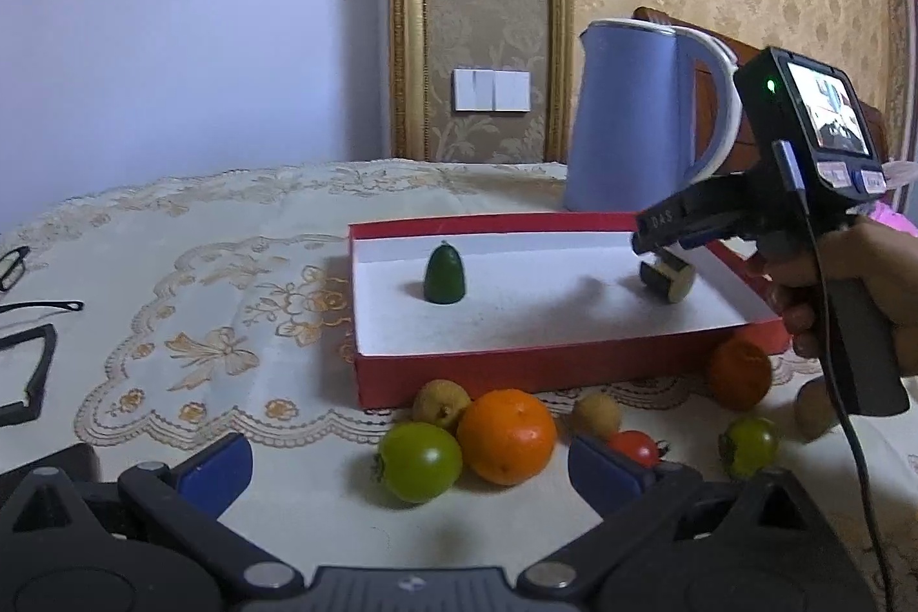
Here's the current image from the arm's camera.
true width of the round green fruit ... 3.5 cm.
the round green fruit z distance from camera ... 18.7 cm.
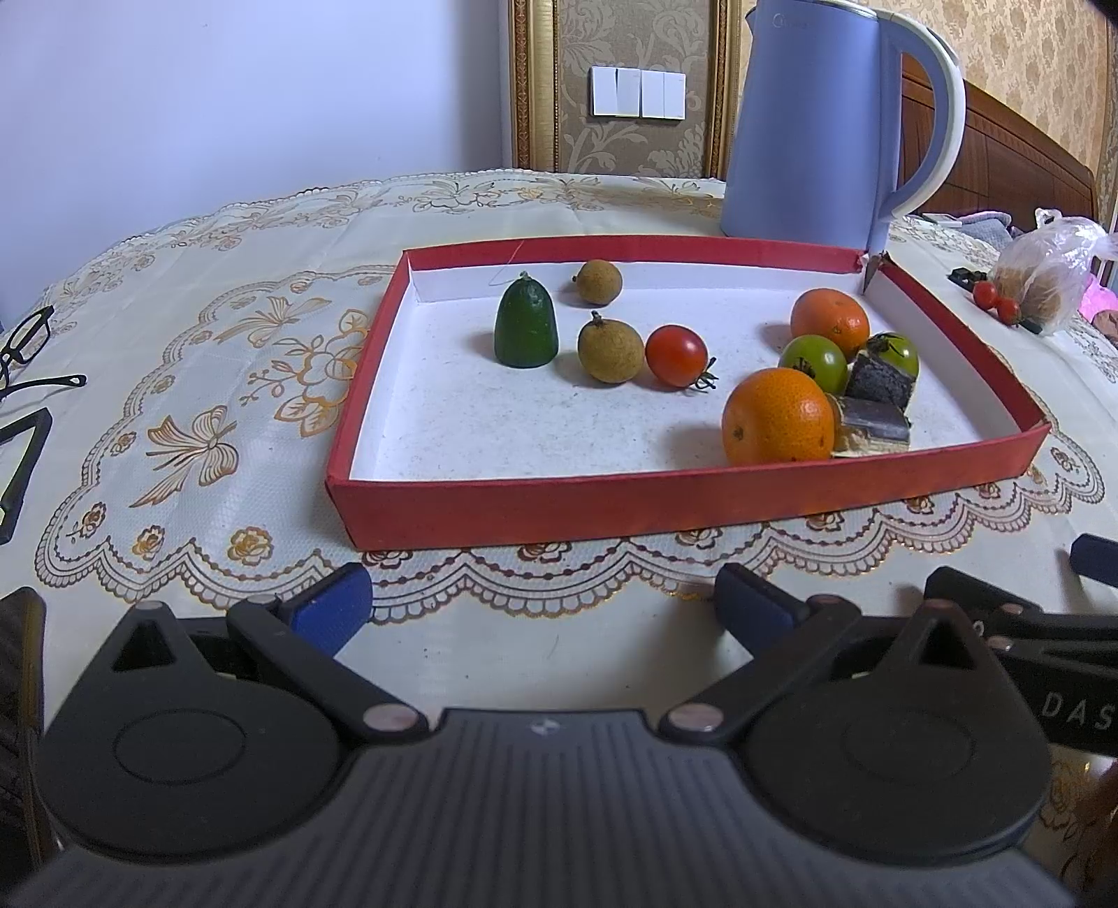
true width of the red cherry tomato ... 2.7 cm.
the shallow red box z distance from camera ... 15.2 cm.
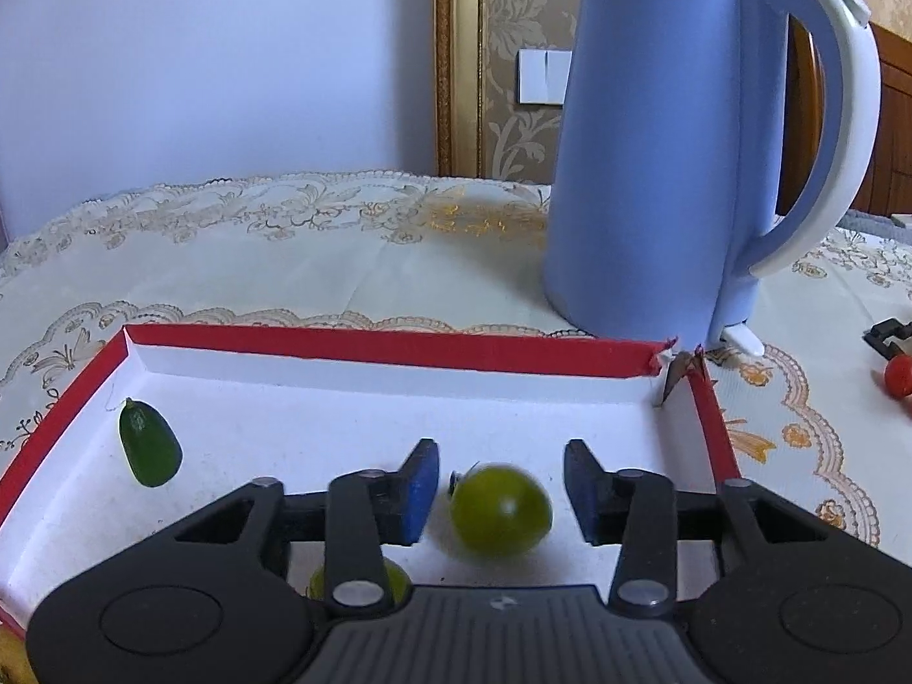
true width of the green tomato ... 3.0 cm.
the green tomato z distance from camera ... 12.9 cm.
